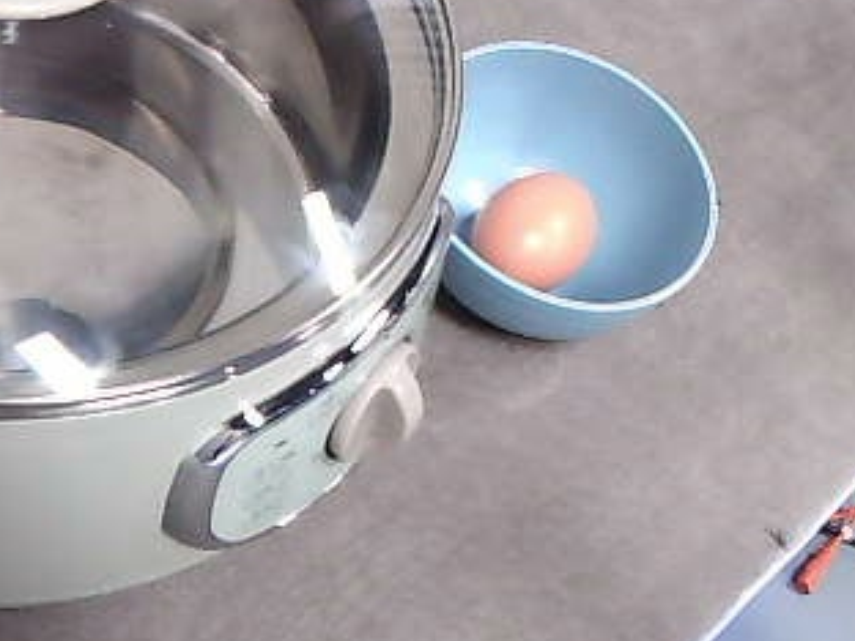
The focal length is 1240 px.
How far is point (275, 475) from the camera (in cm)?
33.3
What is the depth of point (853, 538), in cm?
141.3
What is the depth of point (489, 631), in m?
0.426
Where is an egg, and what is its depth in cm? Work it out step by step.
Pixel: (538, 231)
Opposite edges: (500, 189), (578, 267)
Size in the image = √((578 − 500)² + (267 − 189)²) = 110 px
Actual size ≈ 4.1 cm
Depth = focal length × actual size ÷ size in the image = 1240 × 4.1 ÷ 110 = 46.2 cm
